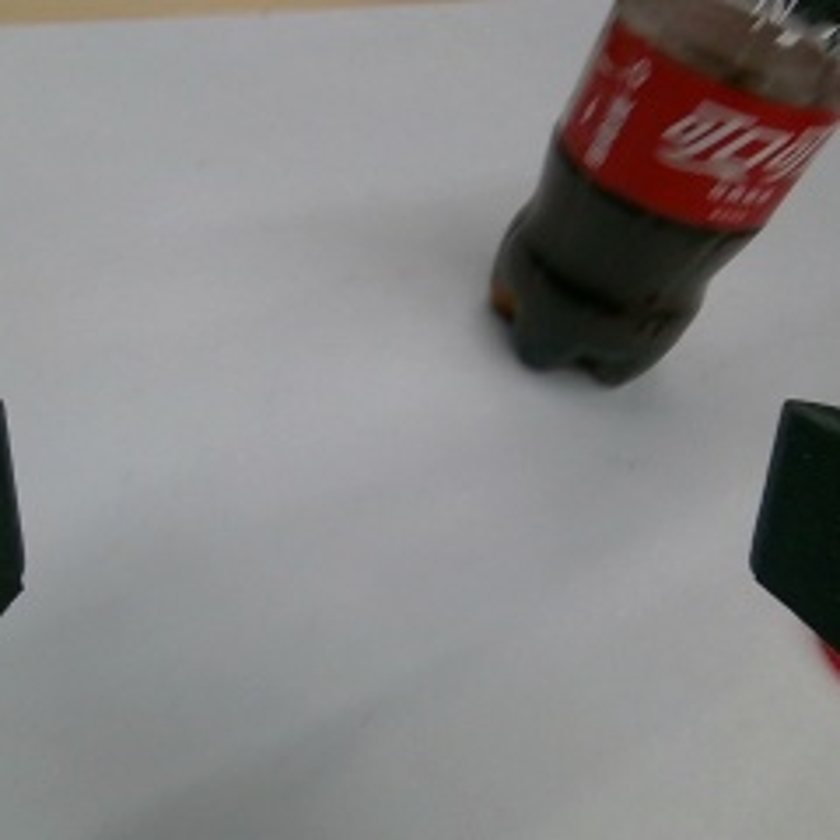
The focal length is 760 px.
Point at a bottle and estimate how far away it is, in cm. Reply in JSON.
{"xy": [726, 82], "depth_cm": 17.4}
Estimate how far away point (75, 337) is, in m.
0.210
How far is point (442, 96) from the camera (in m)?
0.340
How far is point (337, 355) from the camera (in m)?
0.226
